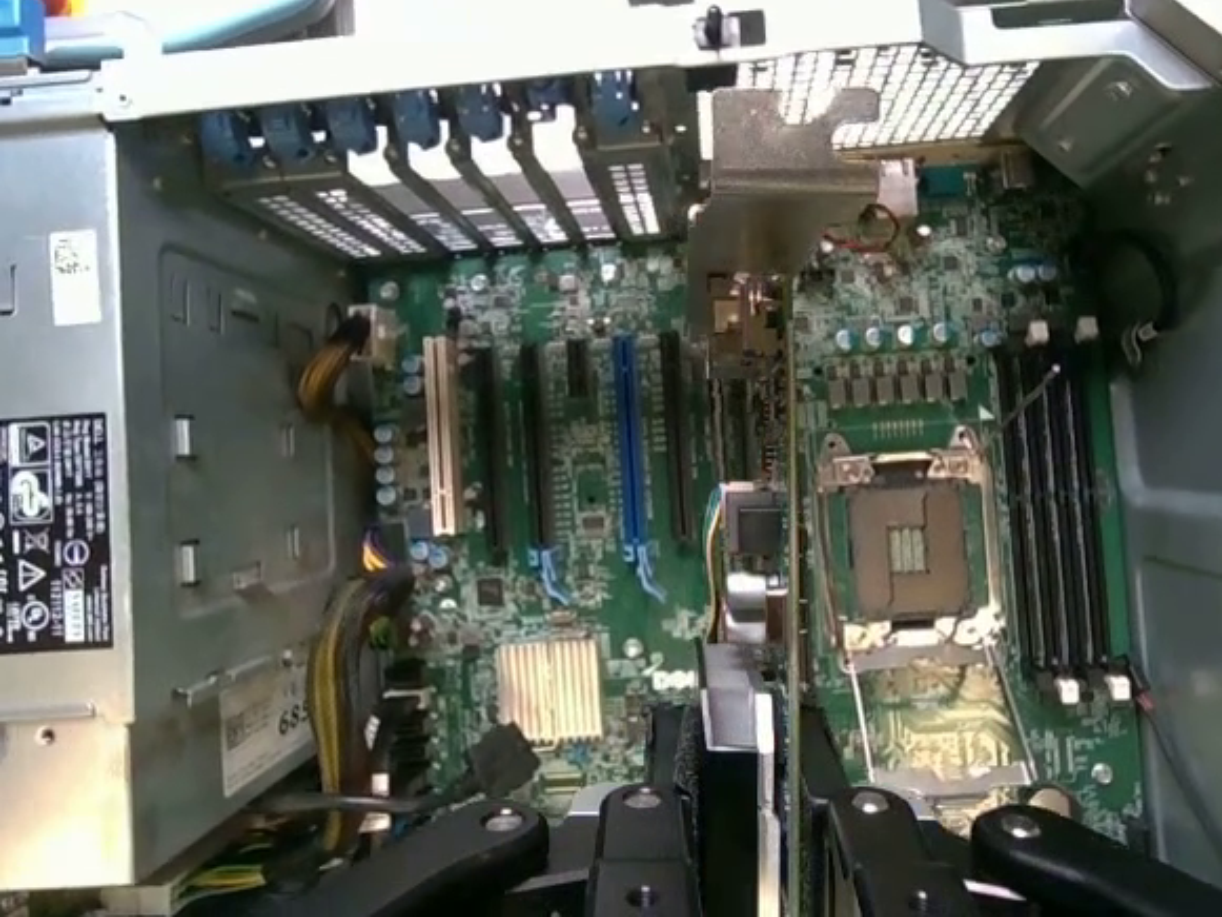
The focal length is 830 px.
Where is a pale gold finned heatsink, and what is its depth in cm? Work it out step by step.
Position in the image: (552, 690)
Opposite edges: (546, 640), (553, 743)
Size in pixels = √((553 − 546)² + (743 − 640)²) = 103 px
Actual size ≈ 4.4 cm
Distance = focal length × actual size ÷ size in pixels = 830 × 4.4 ÷ 103 = 35.5 cm
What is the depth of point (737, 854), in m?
0.12
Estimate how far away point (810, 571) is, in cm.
35.7
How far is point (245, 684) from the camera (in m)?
0.28
